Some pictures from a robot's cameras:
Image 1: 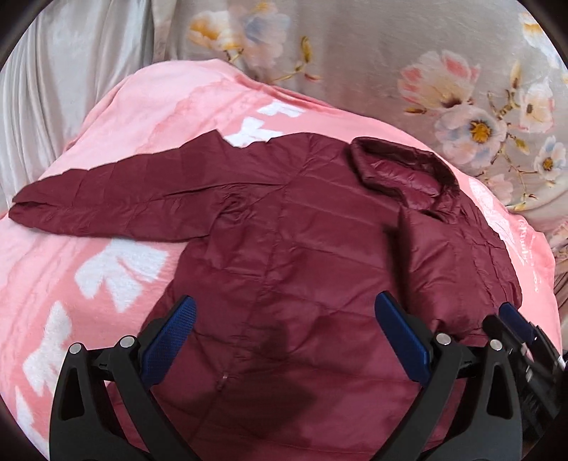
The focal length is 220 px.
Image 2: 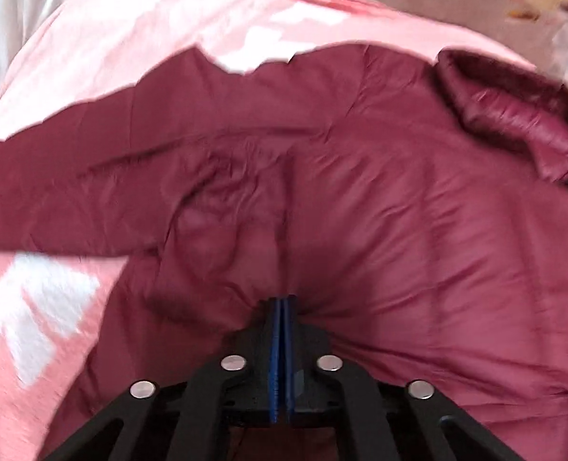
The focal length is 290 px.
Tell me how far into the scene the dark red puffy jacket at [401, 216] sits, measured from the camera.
about 0.143 m
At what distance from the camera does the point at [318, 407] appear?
about 0.063 m
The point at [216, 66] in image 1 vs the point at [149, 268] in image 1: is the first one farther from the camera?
yes
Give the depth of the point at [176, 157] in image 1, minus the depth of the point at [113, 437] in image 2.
0.224 m
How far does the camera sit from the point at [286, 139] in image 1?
about 0.346 m
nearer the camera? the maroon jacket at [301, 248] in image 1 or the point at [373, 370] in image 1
the point at [373, 370] in image 1
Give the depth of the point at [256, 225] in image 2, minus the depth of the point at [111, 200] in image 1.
-0.074 m
